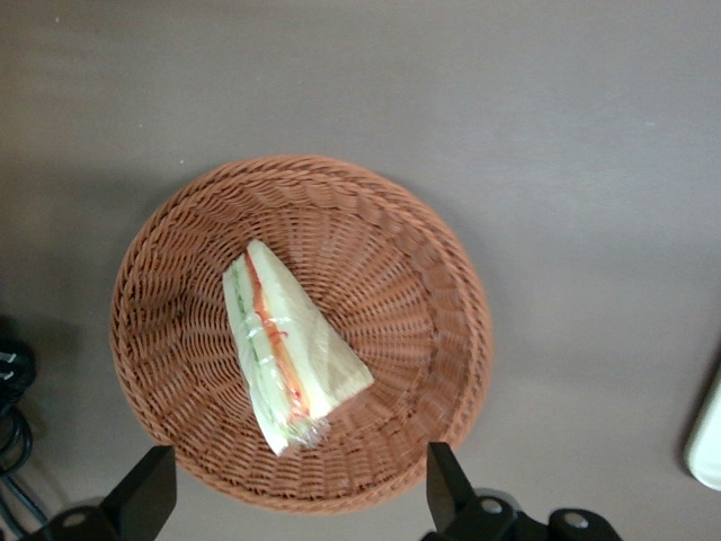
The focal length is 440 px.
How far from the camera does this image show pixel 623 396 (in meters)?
0.388

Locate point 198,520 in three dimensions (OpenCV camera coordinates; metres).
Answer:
(-0.167, 0.247, 0.440)

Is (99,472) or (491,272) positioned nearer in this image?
(491,272)

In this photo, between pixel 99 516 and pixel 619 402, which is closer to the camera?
pixel 99 516

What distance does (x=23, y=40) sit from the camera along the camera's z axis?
1.107 ft

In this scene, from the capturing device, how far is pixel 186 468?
363 mm

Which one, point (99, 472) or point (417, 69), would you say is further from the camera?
point (99, 472)

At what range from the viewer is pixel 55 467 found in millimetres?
431

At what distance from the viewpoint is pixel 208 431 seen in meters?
0.383

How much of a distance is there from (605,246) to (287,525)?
0.397 meters

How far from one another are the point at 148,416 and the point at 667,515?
482mm

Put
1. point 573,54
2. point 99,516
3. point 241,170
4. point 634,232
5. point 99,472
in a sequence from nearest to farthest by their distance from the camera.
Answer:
point 99,516
point 241,170
point 573,54
point 634,232
point 99,472

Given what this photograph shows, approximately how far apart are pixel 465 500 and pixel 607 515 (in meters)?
0.410

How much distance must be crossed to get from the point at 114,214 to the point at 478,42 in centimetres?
32.3

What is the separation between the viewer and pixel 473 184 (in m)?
0.349

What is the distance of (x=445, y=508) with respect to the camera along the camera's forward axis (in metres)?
0.120

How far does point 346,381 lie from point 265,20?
10.82 inches

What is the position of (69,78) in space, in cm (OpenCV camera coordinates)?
(-23.2, -15.6, 34.2)

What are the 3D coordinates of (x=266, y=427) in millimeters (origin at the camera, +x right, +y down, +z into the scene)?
(-60, 94, 271)

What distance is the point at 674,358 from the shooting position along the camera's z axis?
0.378m

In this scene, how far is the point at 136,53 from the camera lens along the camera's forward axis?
1.103ft

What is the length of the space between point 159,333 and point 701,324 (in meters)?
0.457

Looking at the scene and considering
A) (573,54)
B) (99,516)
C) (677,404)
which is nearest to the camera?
(99,516)
